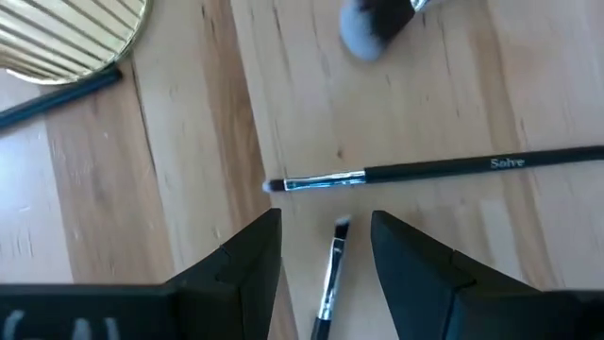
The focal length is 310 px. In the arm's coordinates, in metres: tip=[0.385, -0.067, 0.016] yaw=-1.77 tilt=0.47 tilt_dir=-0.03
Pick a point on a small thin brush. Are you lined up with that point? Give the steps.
Small thin brush: pixel (329, 274)
Where the gripper would land: (332, 225)
Offset right in the image ≈ -0.002 m
Offset up in the image ≈ -0.018 m
Image right, in the arm's axes = (cos(yaw), sin(yaw)) = (cos(-1.77), sin(-1.77)) = (-0.198, -0.980)
Image up, in the arm's axes = (-sin(yaw), cos(yaw)) = (0.980, -0.198)
Move = offset right * image right + offset up * image up = -0.002 * (-0.198, -0.980) + (-0.018) * (0.980, -0.198) = (-0.017, 0.006) m
New position = tip + move = (0.385, -0.067) + (-0.017, 0.006) = (0.368, -0.061) m
Distance to move = sqrt((-0.017)^2 + 0.006^2) = 0.018 m
Lined up (within 0.02 m)? 0.018 < 0.02, so yes
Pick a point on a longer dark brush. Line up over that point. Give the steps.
Longer dark brush: pixel (434, 170)
Where the gripper would land: (332, 225)
Offset right in the image ≈ 0.037 m
Offset up in the image ≈ 0.020 m
Image right, in the arm's axes = (cos(yaw), sin(yaw)) = (cos(-1.77), sin(-1.77)) = (-0.198, -0.980)
Image up, in the arm's axes = (-sin(yaw), cos(yaw)) = (0.980, -0.198)
Move = offset right * image right + offset up * image up = 0.037 * (-0.198, -0.980) + 0.020 * (0.980, -0.198) = (0.012, -0.040) m
New position = tip + move = (0.385, -0.067) + (0.012, -0.040) = (0.397, -0.107) m
Distance to move = sqrt(0.012^2 + (-0.040)^2) = 0.042 m
Already lined up (within 0.02 m)? 0.042 >= 0.02, so no
